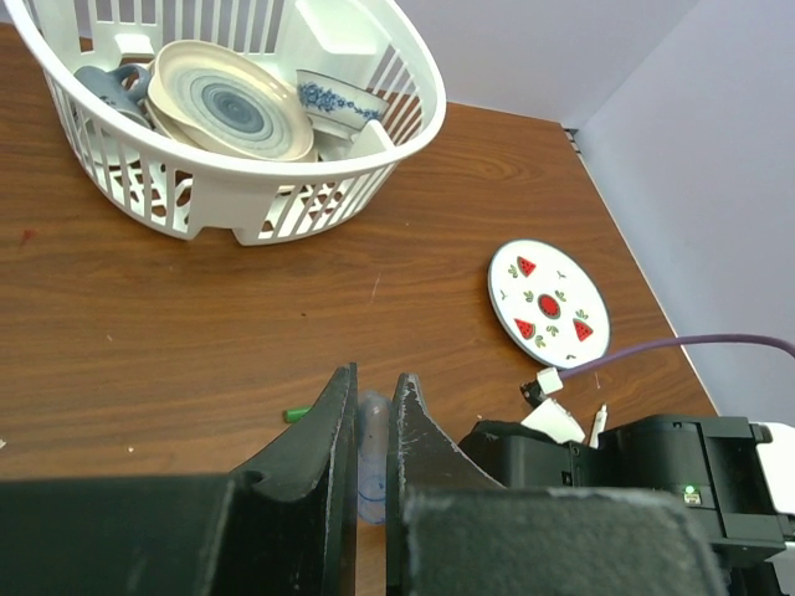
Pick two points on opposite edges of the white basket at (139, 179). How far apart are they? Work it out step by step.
True size ≈ 37.3 cm
Edges: (61, 122), (441, 122)
Size in the image = 441 - 61 = 380 px
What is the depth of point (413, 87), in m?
0.609
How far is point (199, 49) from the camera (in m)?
0.570
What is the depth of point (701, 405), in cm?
74.1
